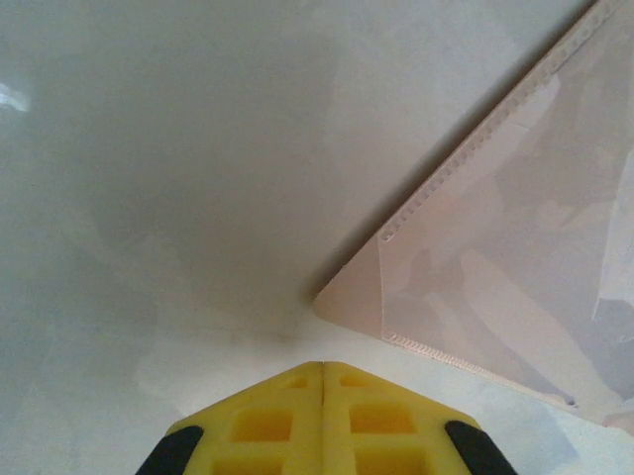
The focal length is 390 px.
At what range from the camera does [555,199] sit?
0.302ft

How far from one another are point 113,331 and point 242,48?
64 mm

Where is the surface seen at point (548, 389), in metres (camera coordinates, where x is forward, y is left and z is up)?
(0.162, -0.097, -0.064)

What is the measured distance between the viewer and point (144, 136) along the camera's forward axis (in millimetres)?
60

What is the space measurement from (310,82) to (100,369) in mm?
80

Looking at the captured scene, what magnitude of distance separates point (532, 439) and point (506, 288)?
0.141m

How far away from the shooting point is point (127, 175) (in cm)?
6.3

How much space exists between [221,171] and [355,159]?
0.024 metres

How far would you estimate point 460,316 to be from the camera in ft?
0.370

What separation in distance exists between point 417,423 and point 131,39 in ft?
0.237

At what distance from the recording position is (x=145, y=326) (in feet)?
0.278

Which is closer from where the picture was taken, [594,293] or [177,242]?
[177,242]

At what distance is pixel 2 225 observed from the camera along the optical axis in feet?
0.208

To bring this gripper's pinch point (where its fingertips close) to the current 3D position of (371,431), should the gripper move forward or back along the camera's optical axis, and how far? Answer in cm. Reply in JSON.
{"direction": "back", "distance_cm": 2.0}

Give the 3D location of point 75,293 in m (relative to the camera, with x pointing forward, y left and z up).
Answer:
(0.075, 0.047, -0.011)

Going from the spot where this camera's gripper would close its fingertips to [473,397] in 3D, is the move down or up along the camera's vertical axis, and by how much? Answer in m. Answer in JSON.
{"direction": "down", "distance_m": 0.028}

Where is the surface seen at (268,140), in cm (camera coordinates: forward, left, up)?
(6.6, 0.8, 1.6)

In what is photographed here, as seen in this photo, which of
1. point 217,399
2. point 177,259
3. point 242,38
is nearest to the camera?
point 242,38

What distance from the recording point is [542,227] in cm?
9.7

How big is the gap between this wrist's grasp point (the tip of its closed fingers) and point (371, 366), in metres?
0.029

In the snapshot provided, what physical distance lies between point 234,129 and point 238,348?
57mm

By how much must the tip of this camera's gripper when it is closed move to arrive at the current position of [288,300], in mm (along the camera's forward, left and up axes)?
(-3, 8, 20)

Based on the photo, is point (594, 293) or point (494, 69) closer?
point (494, 69)

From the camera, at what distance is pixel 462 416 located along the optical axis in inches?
2.63

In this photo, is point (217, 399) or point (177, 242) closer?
point (177, 242)

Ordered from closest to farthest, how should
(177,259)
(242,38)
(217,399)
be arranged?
(242,38), (177,259), (217,399)

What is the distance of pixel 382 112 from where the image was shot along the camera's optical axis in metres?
0.068
